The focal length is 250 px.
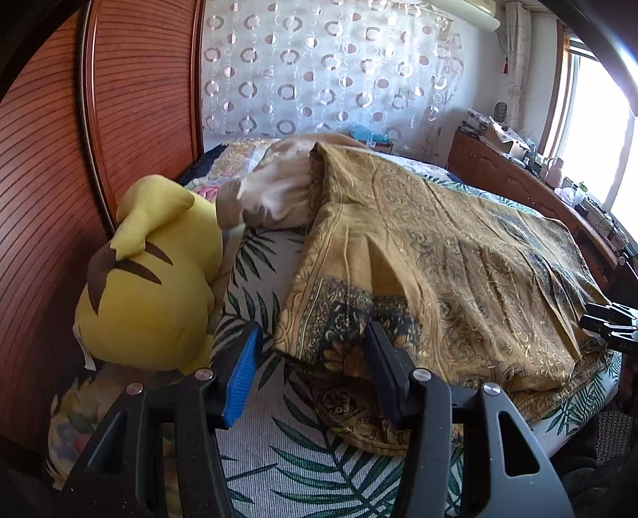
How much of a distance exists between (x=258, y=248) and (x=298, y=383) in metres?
0.12

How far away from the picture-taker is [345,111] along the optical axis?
1.68 metres

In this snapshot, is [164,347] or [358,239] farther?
[164,347]

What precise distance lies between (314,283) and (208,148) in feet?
7.12

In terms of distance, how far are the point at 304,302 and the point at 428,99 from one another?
7.276ft

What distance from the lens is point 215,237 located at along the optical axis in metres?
0.45

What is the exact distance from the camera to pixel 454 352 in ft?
0.46

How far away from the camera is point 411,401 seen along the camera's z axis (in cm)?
6.5

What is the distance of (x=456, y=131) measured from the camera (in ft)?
5.63

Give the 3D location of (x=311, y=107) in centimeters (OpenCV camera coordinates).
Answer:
(-1.4, -126.2, 164.7)

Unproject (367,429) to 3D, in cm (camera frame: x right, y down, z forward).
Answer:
(2.9, 8.7, 11.0)

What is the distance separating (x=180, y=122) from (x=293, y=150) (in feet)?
2.74

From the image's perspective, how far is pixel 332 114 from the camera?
169.7 centimetres

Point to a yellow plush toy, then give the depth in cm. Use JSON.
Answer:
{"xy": [152, 287], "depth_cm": 27.7}

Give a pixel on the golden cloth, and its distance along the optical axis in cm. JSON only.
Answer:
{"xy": [438, 255], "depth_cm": 19.7}

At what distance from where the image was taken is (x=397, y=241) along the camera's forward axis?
191mm

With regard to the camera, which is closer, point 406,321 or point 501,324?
point 406,321

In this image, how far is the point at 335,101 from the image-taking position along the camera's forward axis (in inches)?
63.75

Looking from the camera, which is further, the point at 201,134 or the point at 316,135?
the point at 201,134

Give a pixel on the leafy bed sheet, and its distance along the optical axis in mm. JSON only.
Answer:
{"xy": [275, 450], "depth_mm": 101}
